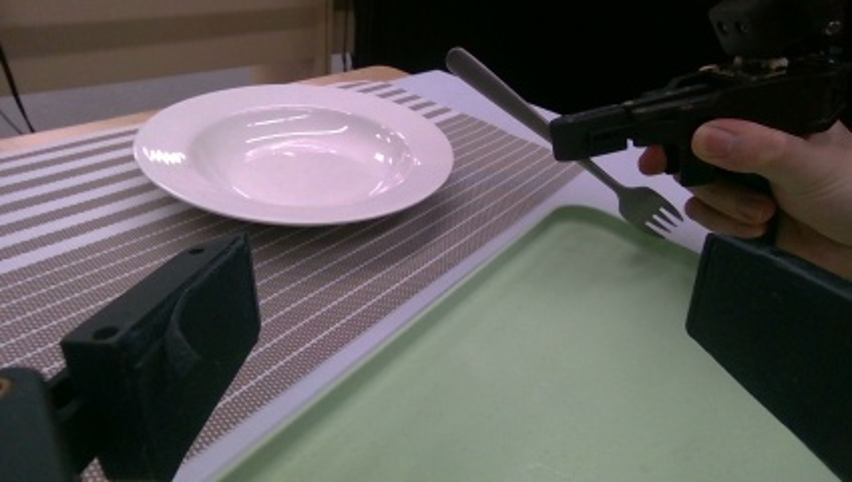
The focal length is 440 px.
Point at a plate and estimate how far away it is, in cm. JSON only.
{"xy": [296, 155], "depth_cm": 34.7}
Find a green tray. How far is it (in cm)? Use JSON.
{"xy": [545, 382], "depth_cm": 21.1}
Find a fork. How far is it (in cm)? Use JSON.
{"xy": [646, 209], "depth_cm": 26.4}
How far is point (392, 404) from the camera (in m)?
0.19
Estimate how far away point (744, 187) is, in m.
0.25
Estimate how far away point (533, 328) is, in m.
0.24
